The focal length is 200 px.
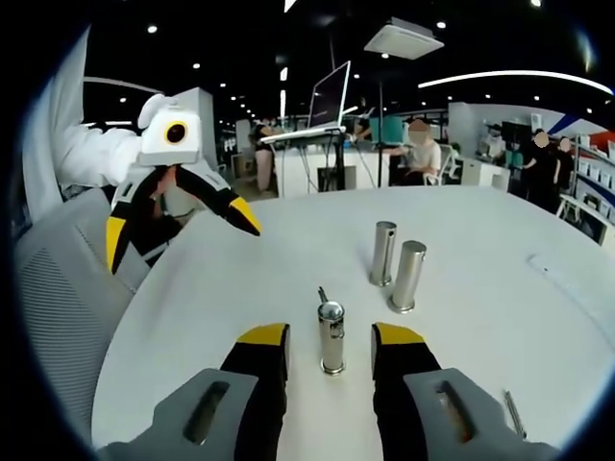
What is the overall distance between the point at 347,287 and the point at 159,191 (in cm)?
25.7

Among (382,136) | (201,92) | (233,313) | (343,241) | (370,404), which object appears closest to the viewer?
(370,404)

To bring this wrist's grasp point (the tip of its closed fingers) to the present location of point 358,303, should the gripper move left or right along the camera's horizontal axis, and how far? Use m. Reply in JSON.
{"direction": "right", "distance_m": 0.033}

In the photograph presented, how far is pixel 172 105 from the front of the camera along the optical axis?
15.7 centimetres

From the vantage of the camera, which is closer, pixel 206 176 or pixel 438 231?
pixel 206 176

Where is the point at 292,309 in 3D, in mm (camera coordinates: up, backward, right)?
(-68, -177, -24)

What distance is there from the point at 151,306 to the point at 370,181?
203.2 cm

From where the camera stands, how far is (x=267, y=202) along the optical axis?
1.607 ft

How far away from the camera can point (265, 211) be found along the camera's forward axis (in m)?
0.423

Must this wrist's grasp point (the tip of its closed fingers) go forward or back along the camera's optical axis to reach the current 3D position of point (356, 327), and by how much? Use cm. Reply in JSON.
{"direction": "forward", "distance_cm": 3.0}

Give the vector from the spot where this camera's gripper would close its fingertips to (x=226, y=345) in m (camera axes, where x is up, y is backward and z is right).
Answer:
(-0.029, -0.012, -0.080)

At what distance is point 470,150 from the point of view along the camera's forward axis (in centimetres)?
368.1

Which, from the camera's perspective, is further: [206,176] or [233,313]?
[206,176]

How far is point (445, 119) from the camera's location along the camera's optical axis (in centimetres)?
389.9

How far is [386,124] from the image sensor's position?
150.9cm

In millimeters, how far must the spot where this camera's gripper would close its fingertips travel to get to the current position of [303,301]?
65

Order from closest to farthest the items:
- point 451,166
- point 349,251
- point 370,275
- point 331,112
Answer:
point 370,275 → point 349,251 → point 331,112 → point 451,166

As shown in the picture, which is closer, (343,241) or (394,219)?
(343,241)

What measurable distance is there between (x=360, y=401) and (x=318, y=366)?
1.61 inches

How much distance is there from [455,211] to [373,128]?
5.093 feet

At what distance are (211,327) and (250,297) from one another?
5.2cm

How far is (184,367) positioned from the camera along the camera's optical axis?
4.35 inches

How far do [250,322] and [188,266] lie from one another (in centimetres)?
14.9

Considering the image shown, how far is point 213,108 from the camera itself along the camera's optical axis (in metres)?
3.801

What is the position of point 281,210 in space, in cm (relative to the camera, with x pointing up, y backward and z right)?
(5.1, -42.3, -8.0)

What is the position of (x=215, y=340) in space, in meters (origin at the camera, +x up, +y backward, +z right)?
(-0.089, -0.141, -0.088)

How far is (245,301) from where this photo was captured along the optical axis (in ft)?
0.614
